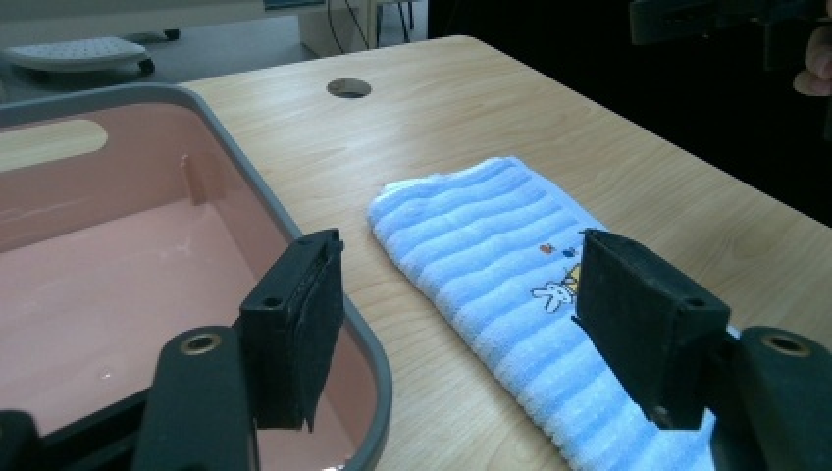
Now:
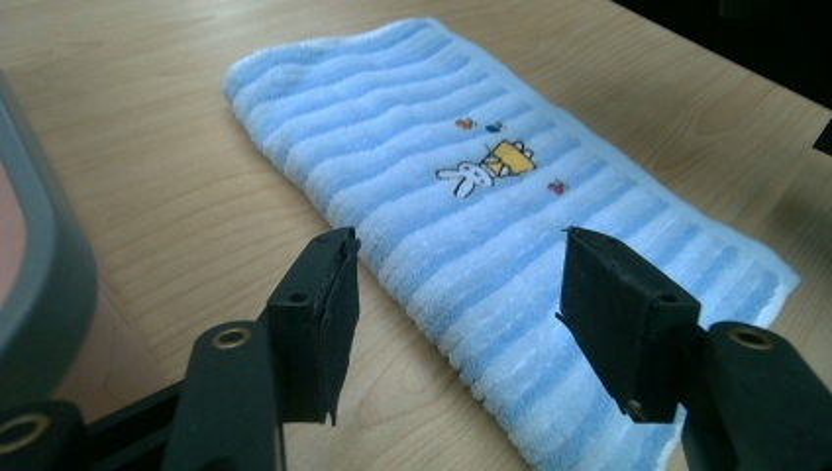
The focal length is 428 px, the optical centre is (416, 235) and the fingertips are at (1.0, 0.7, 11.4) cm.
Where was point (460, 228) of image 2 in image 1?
[553, 338]
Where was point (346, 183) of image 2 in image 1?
[468, 298]
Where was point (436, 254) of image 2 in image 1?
[540, 358]
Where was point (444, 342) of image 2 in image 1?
[549, 425]
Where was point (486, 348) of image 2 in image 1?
[581, 431]
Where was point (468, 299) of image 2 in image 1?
[565, 394]
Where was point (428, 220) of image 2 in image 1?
[531, 331]
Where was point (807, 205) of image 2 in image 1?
out of view
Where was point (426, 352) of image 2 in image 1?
[532, 430]
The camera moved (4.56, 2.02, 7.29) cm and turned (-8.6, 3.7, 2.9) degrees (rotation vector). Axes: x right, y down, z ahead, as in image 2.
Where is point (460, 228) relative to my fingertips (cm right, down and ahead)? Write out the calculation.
Same point in image 1: (553, 338)
Lens distortion: small
Corrected for the turn = (553, 338) rotated by (8.6, -3.7, -2.9) degrees = (524, 265)
Parallax in x = 524 − 460 = 64 px
Pixels from centre = 524 − 416 = 108 px
Depth = (focal length × move right − pixels from centre × move ahead) / parallax = (428 × 4.56 − 108 × 7.29) / 64 = (1951.68 − 787.32) / 64 = 1164.36 / 64 = 18.2 cm
Right of the camera = (x − centre x) × depth / focal length = (460 − 416) × 18.2 / 428 = 1.9 cm
Down from the camera = (y − centre y) × depth / focal length = (228 − 235) × 18.2 / 428 = -0.3 cm
From the fingertips = (right, down, depth) − fingertips = (1.9, -0.3, 18.2) − (1.0, 0.7, 11.4) = (0.9, -1.0, 6.8) cm
Is that point where the fingertips would close? no
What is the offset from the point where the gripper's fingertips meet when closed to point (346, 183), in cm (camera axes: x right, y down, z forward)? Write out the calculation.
Same point in image 1: (468, 298)
Lens distortion: small
Corrected for the turn = (468, 298) rotated by (8.6, -3.7, -2.9) degrees = (441, 231)
Parallax in x = 441 − 346 = 95 px
Pixels from centre = 441 − 416 = 25 px
Depth = (focal length × move right − pixels from centre × move ahead) / parallax = (428 × 4.56 − 25 × 7.29) / 95 = (1951.68 − 182.25) / 95 = 1769.43 / 95 = 18.6 cm
Right of the camera = (x − centre x) × depth / focal length = (346 − 416) × 18.6 / 428 = -3.0 cm
Down from the camera = (y − centre y) × depth / focal length = (183 − 235) × 18.6 / 428 = -2.3 cm
From the fingertips = (right, down, depth) − fingertips = (-3.0, -2.3, 18.6) − (1.0, 0.7, 11.4) = (-4.0, -3.0, 7.2) cm
Is that point where the fingertips would close? no
